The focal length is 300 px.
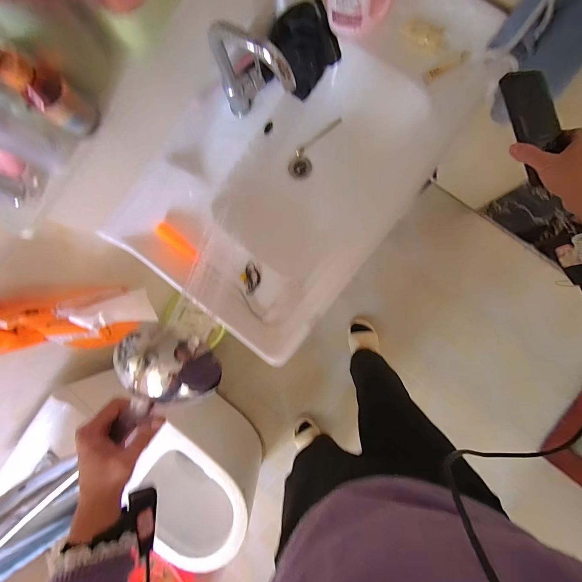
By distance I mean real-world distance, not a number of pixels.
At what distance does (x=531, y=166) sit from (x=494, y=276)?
82.8cm

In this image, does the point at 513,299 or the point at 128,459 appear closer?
the point at 128,459

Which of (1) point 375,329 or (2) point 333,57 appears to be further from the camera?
(1) point 375,329

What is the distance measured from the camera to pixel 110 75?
36.4 centimetres

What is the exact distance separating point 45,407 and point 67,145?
0.747 metres

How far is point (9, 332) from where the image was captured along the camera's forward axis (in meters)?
0.564

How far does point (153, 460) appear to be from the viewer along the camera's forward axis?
938 millimetres

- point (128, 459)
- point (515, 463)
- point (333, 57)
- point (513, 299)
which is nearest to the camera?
point (128, 459)

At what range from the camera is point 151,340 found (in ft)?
0.923

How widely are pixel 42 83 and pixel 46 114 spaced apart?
3.1cm

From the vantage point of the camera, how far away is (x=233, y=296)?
655mm

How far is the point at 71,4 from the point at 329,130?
56.7 cm

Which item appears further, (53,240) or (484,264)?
(484,264)

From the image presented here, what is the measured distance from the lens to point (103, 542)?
302 millimetres

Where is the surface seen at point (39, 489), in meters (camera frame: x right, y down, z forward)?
(-0.509, 0.402, 0.603)

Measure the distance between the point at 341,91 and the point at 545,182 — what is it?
0.498 meters

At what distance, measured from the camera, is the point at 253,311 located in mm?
658

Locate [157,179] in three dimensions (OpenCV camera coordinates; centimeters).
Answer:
(-27.8, -23.1, 62.1)

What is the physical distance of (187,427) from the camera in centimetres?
96.3

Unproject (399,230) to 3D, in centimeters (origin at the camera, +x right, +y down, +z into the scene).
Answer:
(43.5, -24.4, 119.3)

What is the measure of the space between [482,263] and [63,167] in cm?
125.3

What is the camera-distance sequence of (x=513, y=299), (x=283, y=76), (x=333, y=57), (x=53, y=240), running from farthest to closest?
1. (x=513, y=299)
2. (x=333, y=57)
3. (x=53, y=240)
4. (x=283, y=76)

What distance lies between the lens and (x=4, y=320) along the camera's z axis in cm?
53.8
